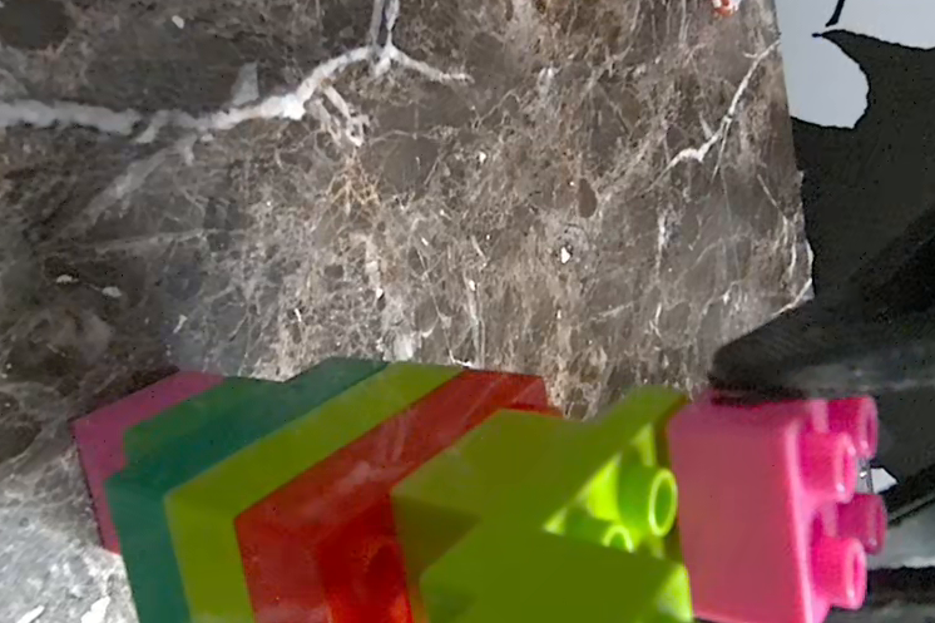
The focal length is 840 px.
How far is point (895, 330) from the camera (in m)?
0.129
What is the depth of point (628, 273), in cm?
40.5
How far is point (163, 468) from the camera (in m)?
0.161
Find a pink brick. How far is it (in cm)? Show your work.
Position in the image: (780, 525)
Edge pixels: (679, 524), (882, 509)
Size in the image = √((882 − 679)² + (524 − 509)²) = 204 px
True size ≈ 3.2 cm
Depth = focal length × true size ÷ size in the image = 840 × 3.2 ÷ 204 = 13.2 cm
